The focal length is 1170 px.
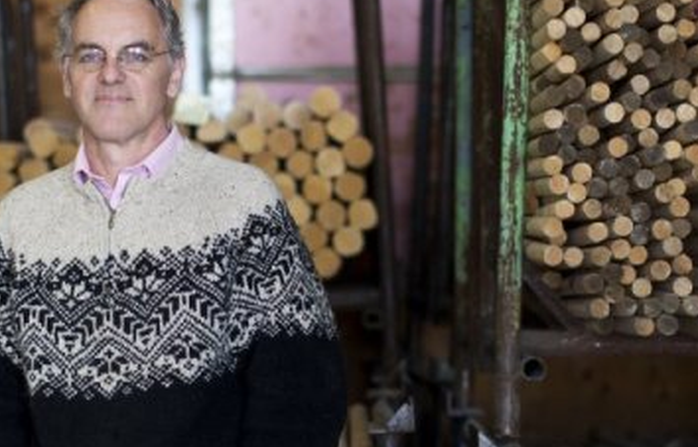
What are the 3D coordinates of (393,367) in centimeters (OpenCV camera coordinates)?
(15, 49, 401)

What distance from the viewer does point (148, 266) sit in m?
2.32

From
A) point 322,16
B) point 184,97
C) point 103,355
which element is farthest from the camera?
point 322,16

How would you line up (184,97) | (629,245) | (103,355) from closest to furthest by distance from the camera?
(103,355) < (629,245) < (184,97)

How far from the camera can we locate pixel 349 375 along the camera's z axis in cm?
487

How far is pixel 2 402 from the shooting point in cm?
240

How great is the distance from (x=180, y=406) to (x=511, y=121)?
124 centimetres

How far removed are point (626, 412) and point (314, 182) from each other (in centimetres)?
189

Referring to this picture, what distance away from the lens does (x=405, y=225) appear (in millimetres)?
4881

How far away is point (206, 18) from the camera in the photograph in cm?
484

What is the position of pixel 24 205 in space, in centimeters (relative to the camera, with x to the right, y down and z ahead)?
(-70, -4, 250)

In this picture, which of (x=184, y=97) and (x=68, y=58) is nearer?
(x=68, y=58)

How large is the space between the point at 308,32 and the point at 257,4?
237 mm

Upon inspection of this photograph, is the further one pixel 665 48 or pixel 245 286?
pixel 665 48

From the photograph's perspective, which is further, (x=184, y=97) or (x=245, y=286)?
(x=184, y=97)

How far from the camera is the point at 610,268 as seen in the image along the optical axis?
3073 mm

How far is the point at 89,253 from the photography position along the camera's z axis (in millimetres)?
2347

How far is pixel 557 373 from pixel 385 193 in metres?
1.39

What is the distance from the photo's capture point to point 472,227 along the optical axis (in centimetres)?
345

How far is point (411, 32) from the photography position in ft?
16.1

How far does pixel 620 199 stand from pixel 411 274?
1730mm

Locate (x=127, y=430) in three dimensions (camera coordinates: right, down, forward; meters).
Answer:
(-0.43, 0.40, 2.24)

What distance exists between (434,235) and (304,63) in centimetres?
95
